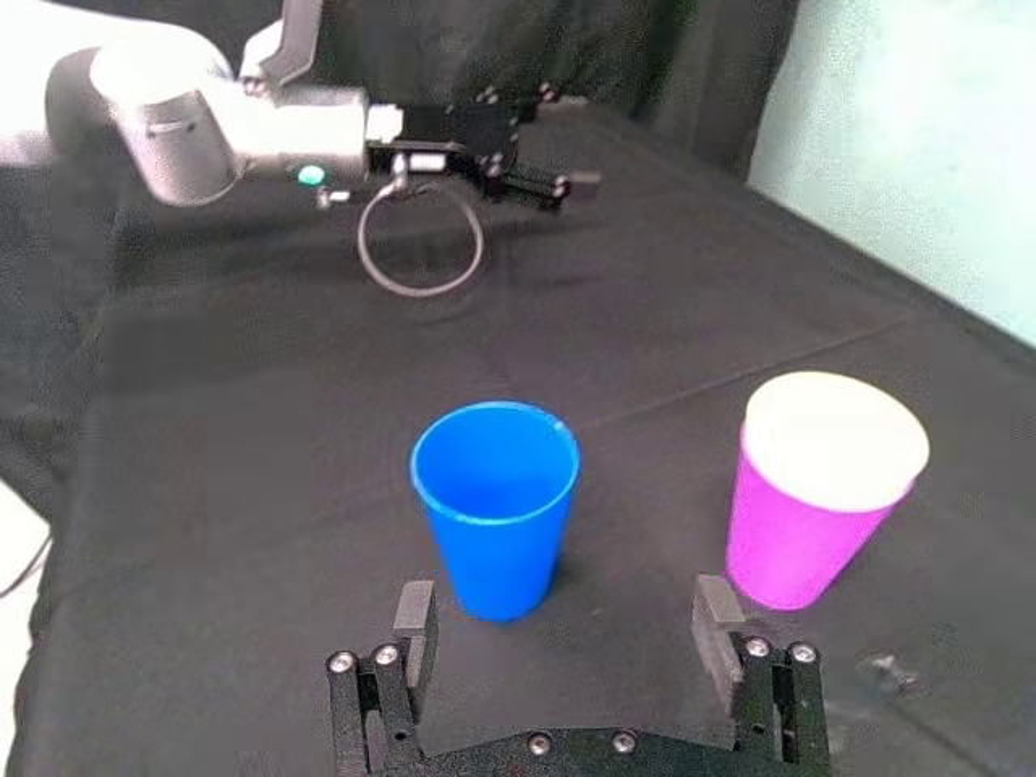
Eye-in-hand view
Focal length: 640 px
Prompt: Grasp planning: width of the blue cup @ (492, 505) in inches? A rough figure will do.
Response: approximately 2 in

Prompt: For this image, determine the depth of the blue cup @ (492, 505). In inches, please. A rough figure will do.
Response: approximately 12 in

Prompt: What does the blue cup @ (492, 505) measure lengthwise in inches? A rough figure will do.
Response: approximately 4 in

Prompt: What's the range from the camera to the purple cup @ (808, 531) in inches? A rough figure will do.
Response: approximately 9 in

